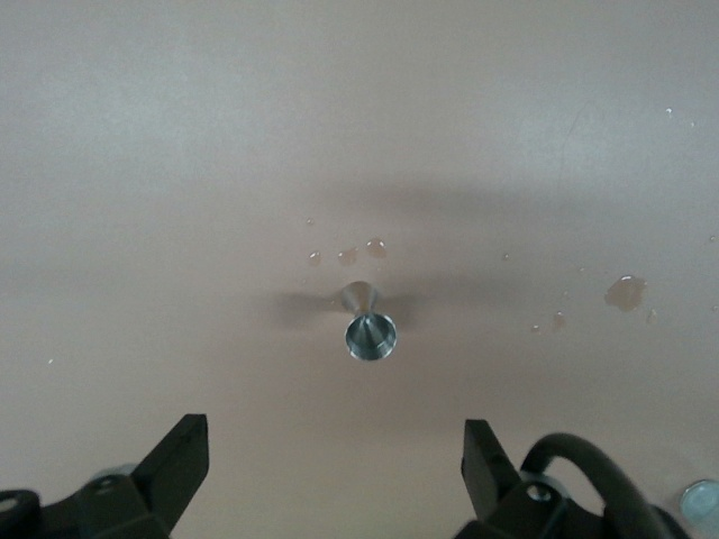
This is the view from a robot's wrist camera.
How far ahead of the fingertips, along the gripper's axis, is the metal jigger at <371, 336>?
9.6 in.
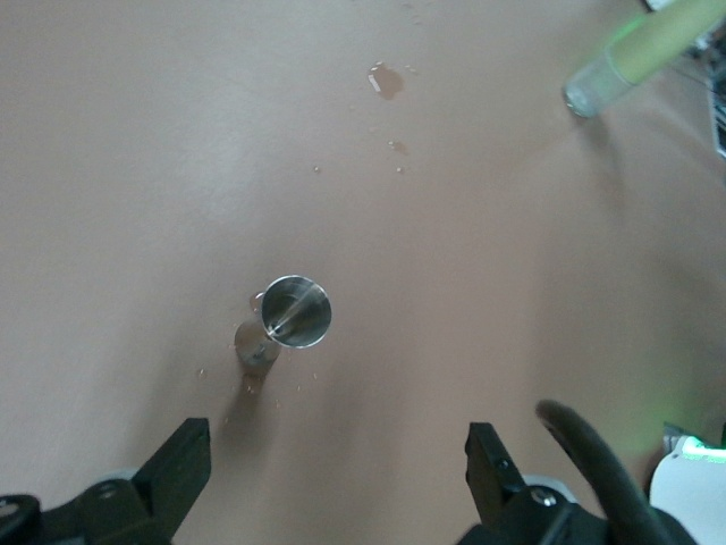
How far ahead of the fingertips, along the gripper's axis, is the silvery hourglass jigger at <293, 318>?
5.2 in.
